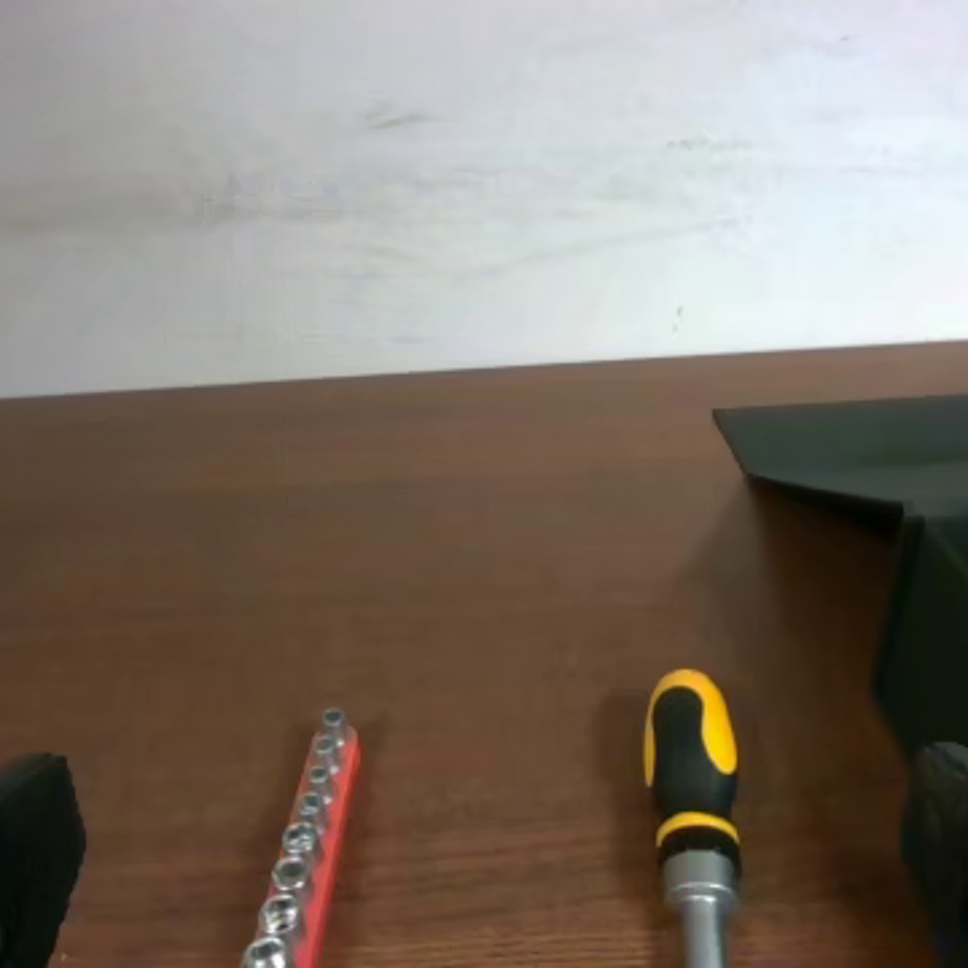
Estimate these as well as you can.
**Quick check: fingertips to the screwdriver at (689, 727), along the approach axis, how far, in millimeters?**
About 153 mm.

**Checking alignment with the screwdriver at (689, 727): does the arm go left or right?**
Right.

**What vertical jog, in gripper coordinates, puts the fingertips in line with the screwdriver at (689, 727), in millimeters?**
Down 126 mm.

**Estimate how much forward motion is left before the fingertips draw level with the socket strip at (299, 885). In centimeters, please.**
About 10.5 cm.

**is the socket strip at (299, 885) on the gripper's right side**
No.

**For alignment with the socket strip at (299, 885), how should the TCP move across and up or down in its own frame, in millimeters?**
Left 57 mm; down 144 mm.

